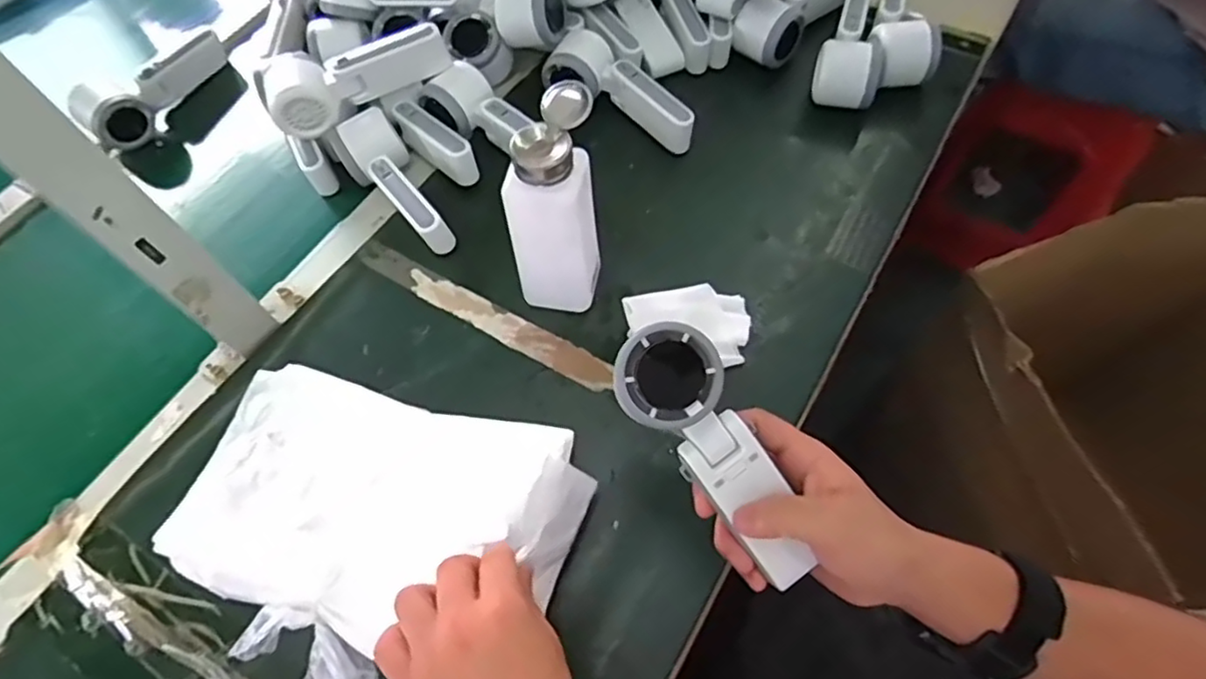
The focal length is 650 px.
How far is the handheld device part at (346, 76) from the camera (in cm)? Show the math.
Edges: (267, 111), (437, 27)
Actual span: about 17.6 cm
Span in the image = sqrt((437 - 267)^2 + (111 - 27)^2) = 190 px
Distance from the camera = focal length * actual span / span in the image = 650 * 17.6 / 190 = 60.2 cm
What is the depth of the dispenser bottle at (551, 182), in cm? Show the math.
Edges: (557, 82), (567, 312)
Actual span: about 17.2 cm
Span in the image = sqrt((567 - 557)^2 + (312 - 82)^2) = 230 px
Distance from the camera = focal length * actual span / span in the image = 650 * 17.2 / 230 = 48.6 cm
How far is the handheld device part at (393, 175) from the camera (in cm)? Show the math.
Edges: (353, 116), (447, 254)
Actual span: about 15.3 cm
Span in the image = sqrt((447 - 353)^2 + (254 - 116)^2) = 167 px
Distance from the camera = focal length * actual span / span in the image = 650 * 15.3 / 167 = 59.6 cm
